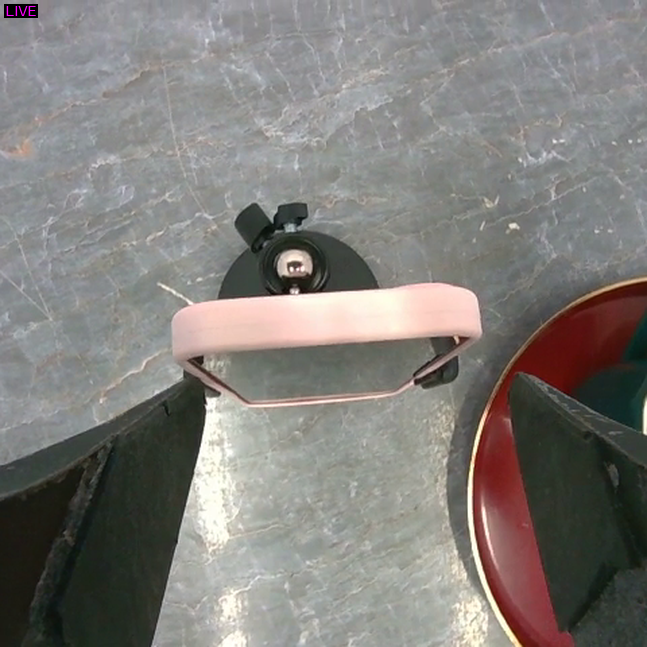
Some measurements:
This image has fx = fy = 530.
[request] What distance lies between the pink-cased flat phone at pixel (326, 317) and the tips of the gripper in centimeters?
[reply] About 3.2cm straight-line.
